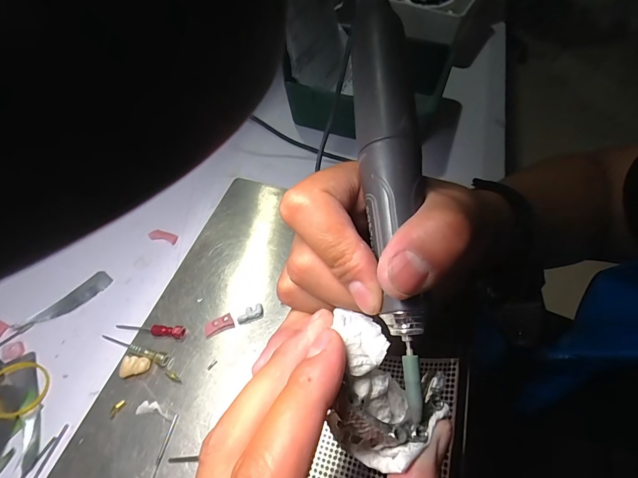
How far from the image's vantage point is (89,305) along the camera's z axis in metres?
0.294

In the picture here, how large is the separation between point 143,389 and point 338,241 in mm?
223

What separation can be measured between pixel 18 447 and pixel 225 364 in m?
0.147

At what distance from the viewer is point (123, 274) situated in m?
0.312

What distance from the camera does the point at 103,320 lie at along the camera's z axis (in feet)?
0.938

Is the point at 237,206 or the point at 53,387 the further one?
the point at 237,206

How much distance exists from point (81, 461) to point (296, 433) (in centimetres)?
22.9

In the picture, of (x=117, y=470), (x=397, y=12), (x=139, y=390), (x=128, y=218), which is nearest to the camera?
(x=117, y=470)

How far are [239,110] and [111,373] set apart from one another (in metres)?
0.340

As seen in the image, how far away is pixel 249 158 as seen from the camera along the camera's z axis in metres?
0.399

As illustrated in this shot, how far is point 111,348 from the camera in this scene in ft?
0.898

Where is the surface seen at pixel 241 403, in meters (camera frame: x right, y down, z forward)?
(-0.026, 0.056, 0.114)

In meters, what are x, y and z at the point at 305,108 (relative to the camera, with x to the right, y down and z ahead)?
(-0.016, -0.154, 0.398)

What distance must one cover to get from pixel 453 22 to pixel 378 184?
0.476 meters

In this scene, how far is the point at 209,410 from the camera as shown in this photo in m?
0.247

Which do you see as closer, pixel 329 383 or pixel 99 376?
pixel 329 383

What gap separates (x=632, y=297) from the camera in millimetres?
257

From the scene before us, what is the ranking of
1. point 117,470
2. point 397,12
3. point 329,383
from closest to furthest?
point 329,383
point 117,470
point 397,12

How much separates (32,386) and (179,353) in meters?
0.109

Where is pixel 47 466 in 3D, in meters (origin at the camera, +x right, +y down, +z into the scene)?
(-0.186, 0.156, 0.230)

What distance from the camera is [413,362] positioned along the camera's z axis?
124 millimetres

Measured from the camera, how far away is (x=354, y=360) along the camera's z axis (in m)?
0.123

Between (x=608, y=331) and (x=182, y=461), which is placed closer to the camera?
(x=182, y=461)
